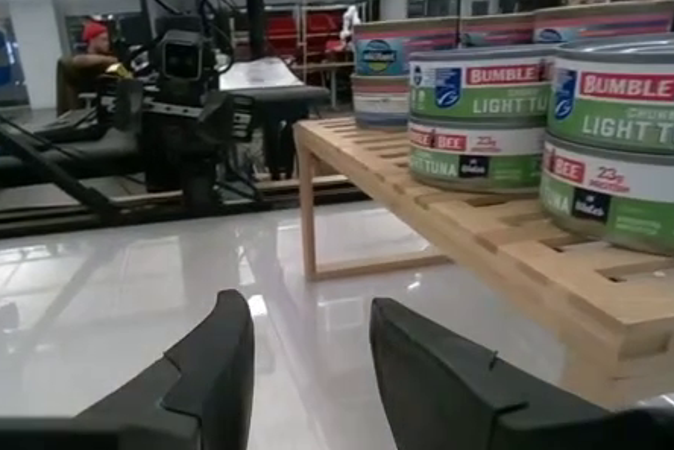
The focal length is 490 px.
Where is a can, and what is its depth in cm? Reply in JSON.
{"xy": [662, 204], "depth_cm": 15.3}
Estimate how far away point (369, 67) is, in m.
0.374
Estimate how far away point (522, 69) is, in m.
0.200
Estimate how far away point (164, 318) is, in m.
0.464
